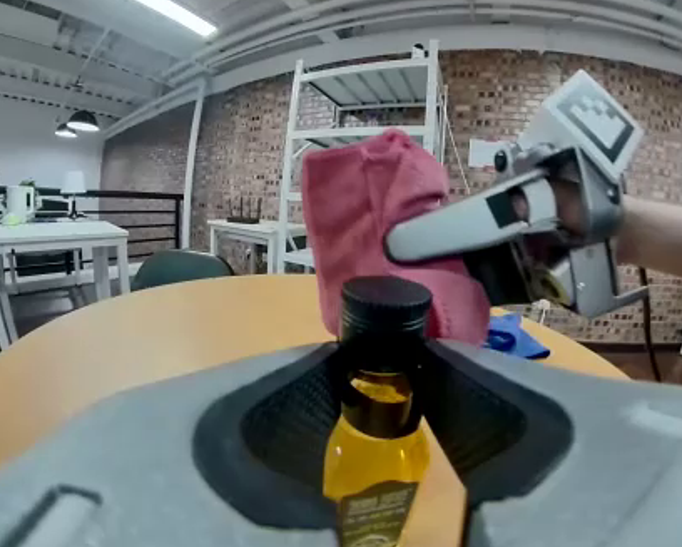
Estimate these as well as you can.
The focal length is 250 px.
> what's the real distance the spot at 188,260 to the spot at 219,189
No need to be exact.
approx. 2.5 m
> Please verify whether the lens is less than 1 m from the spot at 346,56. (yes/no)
no
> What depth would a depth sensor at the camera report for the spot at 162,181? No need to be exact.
approx. 3.5 m
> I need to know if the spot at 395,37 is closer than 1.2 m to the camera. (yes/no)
no
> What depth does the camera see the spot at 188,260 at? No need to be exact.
approx. 0.8 m
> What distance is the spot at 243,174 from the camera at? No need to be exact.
approx. 2.6 m
